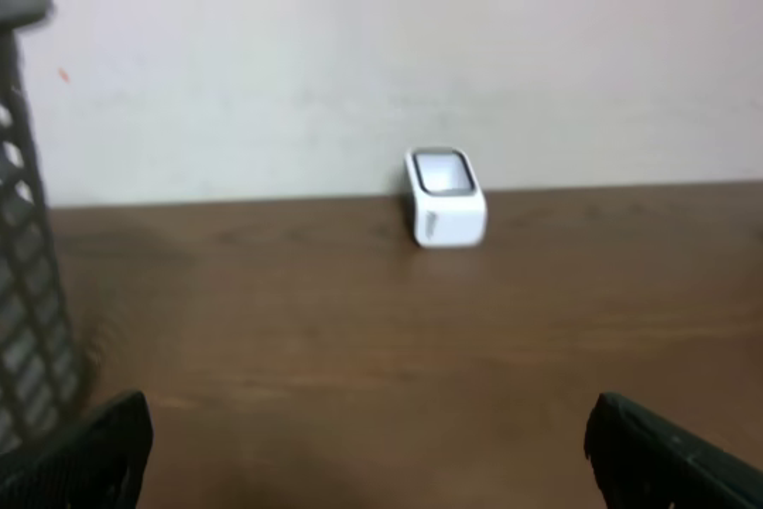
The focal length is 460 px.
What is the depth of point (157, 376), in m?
0.380
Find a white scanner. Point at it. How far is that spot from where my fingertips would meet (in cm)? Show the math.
Where the fingertips would meet: at (362, 417), depth ≈ 9.5 cm
White scanner: at (444, 198), depth ≈ 54.1 cm
Forward = object depth - fingertip depth = 54.1 - 9.5 = 44.6 cm
Right of the fingertips ≈ 9.2 cm
Down from the fingertips ≈ -10.0 cm
Straight-line distance = √(forward² + right² + down²) = √(44.6² + 9.2² + (-10.0)²) = 46.6 cm
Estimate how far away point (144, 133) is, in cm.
57.2
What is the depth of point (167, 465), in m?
0.317
